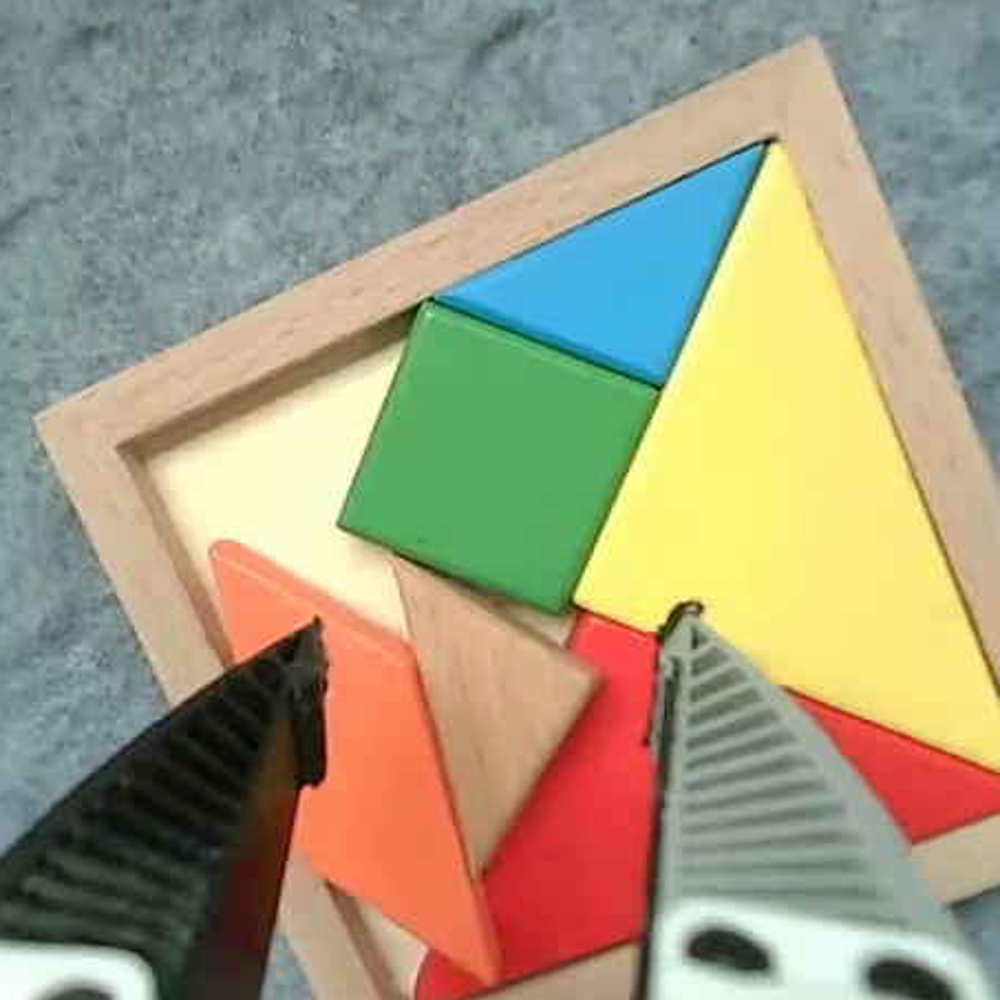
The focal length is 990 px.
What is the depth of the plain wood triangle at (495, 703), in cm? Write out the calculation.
True span ≈ 2.4 cm
Endpoints: (433, 719), (592, 679)
Span in the image = √((592 - 433)² + (719 - 679)²) = 164 px
Depth = focal length · true span / span in the image = 990 · 2.4 / 164 = 14.5 cm
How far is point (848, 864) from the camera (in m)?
0.083
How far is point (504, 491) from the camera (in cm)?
14.1
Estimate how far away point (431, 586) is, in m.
0.145
